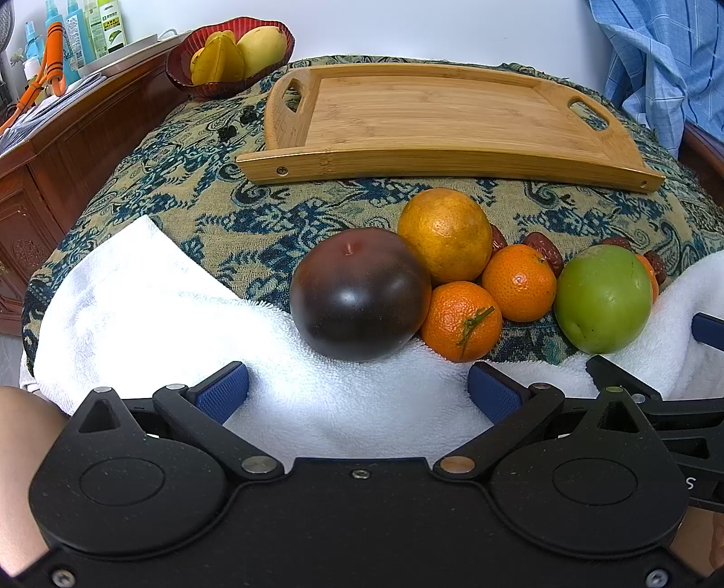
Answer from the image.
The estimated depth of the green apple from the camera is 13.3 cm.
The estimated depth of the red bowl from the camera is 42.5 cm.
The estimated depth of the wooden tray from the camera is 29.0 cm.
The estimated depth of the dark purple fruit at <360, 291> from the camera is 13.4 cm.
The real-world width of the dark purple fruit at <360, 291> is close to 6.3 cm.
